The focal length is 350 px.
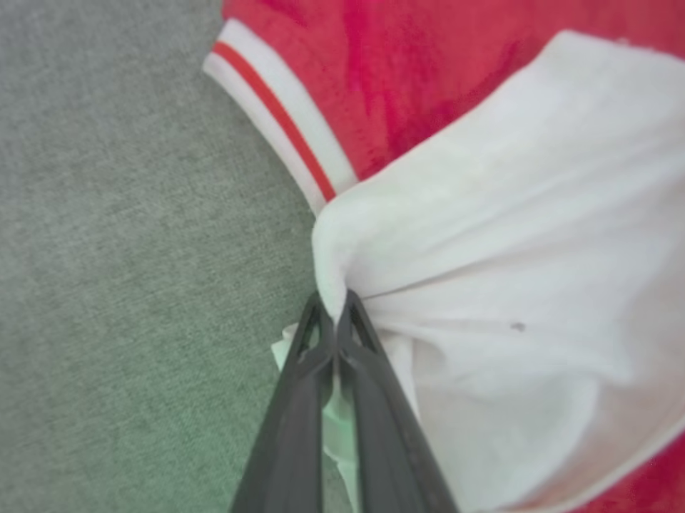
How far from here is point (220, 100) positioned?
0.317 feet

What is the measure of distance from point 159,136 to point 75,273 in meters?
0.05

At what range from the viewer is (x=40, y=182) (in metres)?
0.10

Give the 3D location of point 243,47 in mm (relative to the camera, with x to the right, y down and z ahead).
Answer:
(-26, -55, 89)

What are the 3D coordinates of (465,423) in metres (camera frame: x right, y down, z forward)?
(0.035, 0.047, 0.100)

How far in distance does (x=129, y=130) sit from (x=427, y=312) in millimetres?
101

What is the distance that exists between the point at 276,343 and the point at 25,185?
9.1cm

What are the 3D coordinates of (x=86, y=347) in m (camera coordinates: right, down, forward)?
(-0.077, 0.027, 0.103)

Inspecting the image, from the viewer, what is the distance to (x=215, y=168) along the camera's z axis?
0.320 feet

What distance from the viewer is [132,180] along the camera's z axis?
0.326 ft

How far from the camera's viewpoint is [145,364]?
0.10 metres

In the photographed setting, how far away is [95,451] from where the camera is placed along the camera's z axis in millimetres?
104

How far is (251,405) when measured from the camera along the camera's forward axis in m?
0.10

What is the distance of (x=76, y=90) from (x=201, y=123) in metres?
0.04

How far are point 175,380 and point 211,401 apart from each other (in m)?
0.01

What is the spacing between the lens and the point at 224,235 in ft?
0.32

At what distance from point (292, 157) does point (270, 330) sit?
49mm

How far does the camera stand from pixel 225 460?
10.2 centimetres
